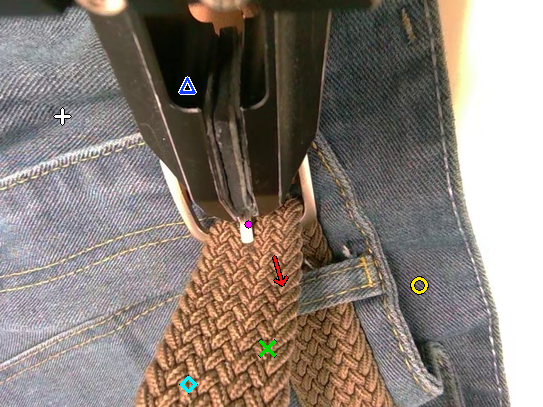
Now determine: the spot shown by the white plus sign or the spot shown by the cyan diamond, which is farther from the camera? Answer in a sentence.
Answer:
The spot shown by the white plus sign is more distant.
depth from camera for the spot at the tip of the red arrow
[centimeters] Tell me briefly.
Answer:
Approximately 7.9 centimetres.
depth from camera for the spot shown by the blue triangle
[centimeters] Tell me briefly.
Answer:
Depth: 5.8 centimetres.
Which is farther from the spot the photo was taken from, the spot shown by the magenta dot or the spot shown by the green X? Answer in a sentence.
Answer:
That's the spot shown by the magenta dot.
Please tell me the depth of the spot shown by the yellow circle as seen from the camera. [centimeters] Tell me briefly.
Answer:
Looks like 11.4 centimetres.
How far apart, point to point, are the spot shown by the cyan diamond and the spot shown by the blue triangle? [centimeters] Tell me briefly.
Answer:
Approximately 5.7 centimetres.
